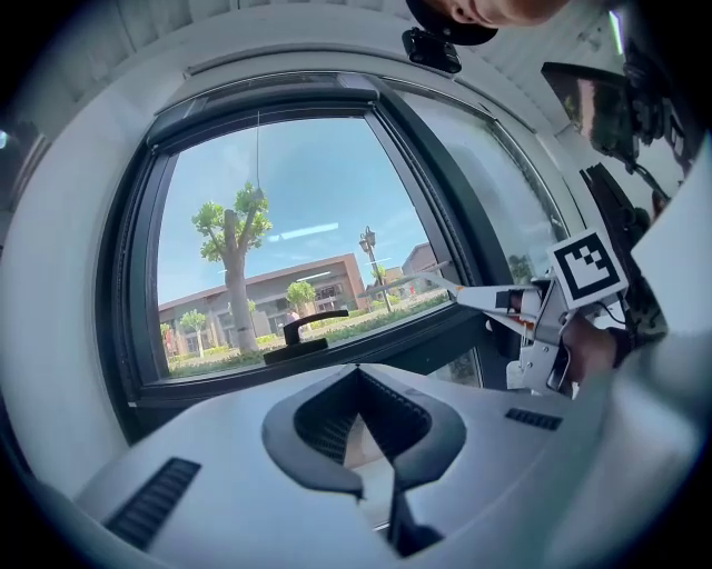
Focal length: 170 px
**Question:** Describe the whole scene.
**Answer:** A wide fisheye view looks past a gripper with black, ridged fingers toward a dark-framed window in a white-walled room. Outside there are trees, a low building and a blue sky. On the right, a second device with a black-and-white marker is held near the window, and part of a person's face shows at the top.

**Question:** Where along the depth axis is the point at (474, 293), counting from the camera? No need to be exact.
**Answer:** 188 mm

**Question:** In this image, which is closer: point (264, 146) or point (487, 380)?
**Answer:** point (487, 380)

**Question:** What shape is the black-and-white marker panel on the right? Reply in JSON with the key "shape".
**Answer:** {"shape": "square"}

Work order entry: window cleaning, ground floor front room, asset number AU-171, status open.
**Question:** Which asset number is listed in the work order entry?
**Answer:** The asset number listed is AU-171.

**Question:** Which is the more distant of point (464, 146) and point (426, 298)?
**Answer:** point (464, 146)

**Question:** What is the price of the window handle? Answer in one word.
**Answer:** Unknown

